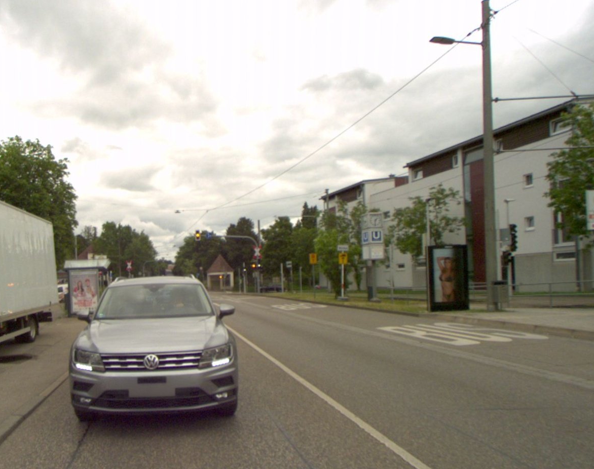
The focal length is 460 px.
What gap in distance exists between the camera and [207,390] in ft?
13.9

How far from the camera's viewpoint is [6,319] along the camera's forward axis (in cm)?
836

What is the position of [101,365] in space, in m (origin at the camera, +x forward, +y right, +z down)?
(4.04, -1.87, 1.25)

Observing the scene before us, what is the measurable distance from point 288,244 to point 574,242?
37.9 m

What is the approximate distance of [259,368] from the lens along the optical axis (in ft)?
27.8

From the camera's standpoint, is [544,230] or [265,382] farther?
[544,230]

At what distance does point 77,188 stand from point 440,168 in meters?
35.0

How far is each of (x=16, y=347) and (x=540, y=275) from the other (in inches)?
1256

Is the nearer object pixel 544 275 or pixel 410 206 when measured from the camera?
pixel 544 275

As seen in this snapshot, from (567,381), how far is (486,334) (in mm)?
5253

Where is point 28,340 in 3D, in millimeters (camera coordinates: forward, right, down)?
(10186, -6749, 2620)

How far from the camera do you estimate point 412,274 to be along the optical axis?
45305mm

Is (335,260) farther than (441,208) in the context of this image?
No

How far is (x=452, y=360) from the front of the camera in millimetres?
10284

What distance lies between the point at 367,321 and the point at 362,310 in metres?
4.38

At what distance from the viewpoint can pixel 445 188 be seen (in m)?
41.4

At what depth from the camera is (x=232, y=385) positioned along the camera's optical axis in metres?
4.54

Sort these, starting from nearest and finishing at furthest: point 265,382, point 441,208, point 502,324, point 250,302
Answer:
1. point 265,382
2. point 502,324
3. point 250,302
4. point 441,208

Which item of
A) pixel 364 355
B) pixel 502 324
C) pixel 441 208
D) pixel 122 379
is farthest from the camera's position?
pixel 441 208

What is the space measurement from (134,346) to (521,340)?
34.3ft

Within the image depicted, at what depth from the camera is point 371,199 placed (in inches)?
2000

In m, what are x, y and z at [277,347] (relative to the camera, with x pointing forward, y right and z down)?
(11.25, -0.53, 2.73)

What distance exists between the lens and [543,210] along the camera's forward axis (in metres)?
34.1
